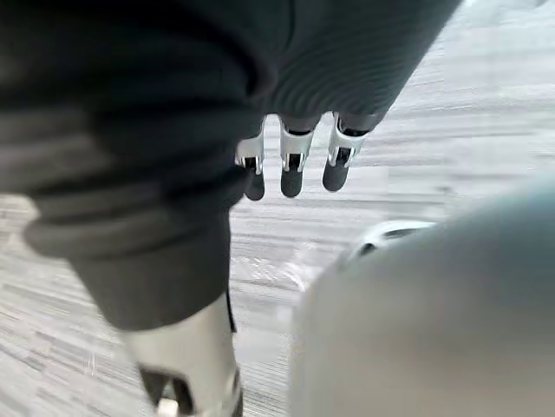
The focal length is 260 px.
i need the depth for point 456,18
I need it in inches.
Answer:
Its depth is about 23 in.
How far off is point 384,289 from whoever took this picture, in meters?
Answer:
I'd estimate 0.19 m.
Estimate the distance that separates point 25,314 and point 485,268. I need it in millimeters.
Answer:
Around 1140 mm.
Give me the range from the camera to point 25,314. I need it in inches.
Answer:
32 in, roughly.
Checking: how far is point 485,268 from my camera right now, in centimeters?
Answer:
Looks like 15 cm.
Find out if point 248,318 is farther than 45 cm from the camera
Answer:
Yes
